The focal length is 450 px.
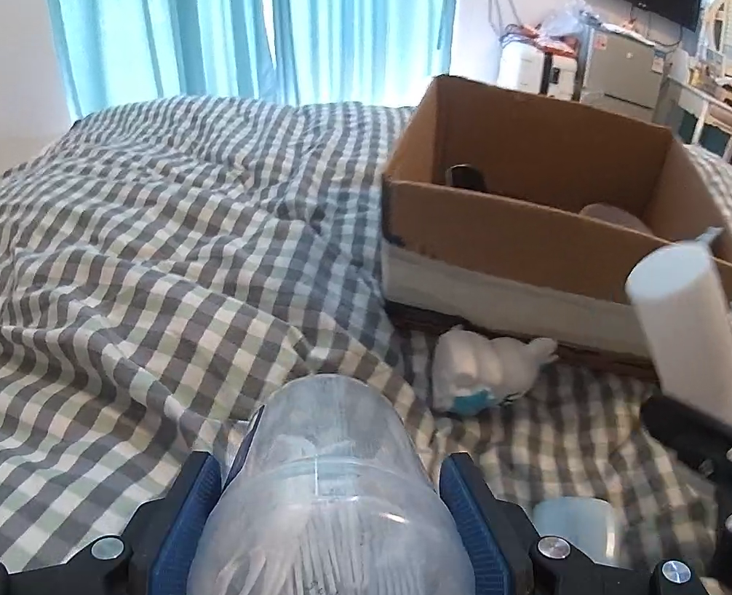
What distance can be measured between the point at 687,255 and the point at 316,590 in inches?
5.47

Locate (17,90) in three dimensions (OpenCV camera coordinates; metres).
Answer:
(-0.572, -0.377, 0.528)

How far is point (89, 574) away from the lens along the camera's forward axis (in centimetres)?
5.5

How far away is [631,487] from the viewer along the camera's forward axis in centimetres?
20.1

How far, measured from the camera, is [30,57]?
0.537 metres

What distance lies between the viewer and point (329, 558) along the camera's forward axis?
0.073m

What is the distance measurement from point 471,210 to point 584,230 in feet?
0.188

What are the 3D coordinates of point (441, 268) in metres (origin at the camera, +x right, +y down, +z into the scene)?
(0.040, -0.016, 0.236)

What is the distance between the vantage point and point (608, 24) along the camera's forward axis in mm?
1557

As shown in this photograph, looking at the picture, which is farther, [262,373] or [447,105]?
[447,105]

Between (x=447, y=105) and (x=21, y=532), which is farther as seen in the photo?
(x=447, y=105)

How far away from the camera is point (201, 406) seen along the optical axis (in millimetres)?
182

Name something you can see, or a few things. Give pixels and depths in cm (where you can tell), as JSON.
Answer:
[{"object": "open cardboard box", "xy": [535, 227], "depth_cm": 20.5}, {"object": "white soft toy", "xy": [481, 369], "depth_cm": 23.6}, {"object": "small pale cup", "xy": [575, 518], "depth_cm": 18.8}, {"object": "clear plastic jar", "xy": [328, 533]}]

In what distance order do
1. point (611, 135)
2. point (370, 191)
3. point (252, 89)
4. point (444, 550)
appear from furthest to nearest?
point (252, 89) > point (370, 191) > point (611, 135) > point (444, 550)

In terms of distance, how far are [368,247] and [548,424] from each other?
180mm

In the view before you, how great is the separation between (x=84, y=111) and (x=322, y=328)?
3.215 ft

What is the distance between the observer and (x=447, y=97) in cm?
34.2

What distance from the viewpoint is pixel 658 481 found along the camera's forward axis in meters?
0.195
